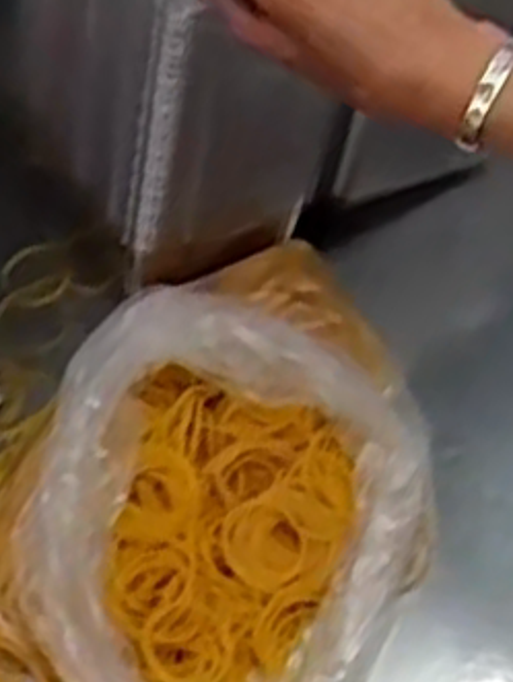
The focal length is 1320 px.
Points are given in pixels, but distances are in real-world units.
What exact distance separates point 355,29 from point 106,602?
0.930 ft

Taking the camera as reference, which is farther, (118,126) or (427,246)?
(427,246)

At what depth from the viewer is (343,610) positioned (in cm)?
66.1

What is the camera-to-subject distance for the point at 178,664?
642mm

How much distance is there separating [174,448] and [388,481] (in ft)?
0.383

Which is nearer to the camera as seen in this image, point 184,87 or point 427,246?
point 184,87

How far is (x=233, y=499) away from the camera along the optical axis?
71.1 cm

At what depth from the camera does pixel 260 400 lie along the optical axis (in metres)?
0.722

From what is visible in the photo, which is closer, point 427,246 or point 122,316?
point 122,316

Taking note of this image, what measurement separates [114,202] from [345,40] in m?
0.201

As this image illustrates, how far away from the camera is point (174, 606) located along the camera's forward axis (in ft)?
2.128

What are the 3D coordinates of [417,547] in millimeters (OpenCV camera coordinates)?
(87, 111, 704)

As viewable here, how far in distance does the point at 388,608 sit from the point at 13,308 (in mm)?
316

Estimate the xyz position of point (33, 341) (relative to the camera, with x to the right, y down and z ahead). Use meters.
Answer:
(-0.138, 0.000, 0.817)

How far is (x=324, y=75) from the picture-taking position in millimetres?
623

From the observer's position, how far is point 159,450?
27.86 inches

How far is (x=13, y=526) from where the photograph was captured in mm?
664

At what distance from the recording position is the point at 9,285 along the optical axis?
33.60 inches

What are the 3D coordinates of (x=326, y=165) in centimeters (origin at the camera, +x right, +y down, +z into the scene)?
(4.1, -10.1, 79.4)

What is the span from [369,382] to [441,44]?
0.193 metres

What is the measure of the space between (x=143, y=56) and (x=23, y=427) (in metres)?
0.231
